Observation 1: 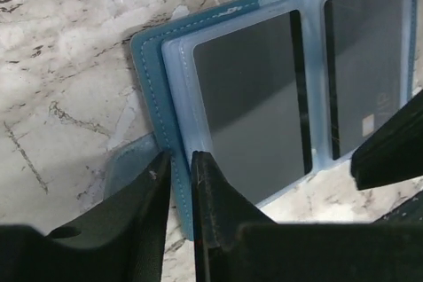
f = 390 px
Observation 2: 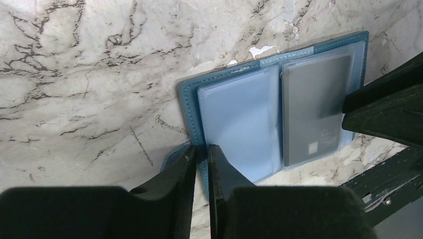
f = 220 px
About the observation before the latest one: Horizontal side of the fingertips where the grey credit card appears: right
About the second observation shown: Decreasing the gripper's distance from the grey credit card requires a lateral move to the right.
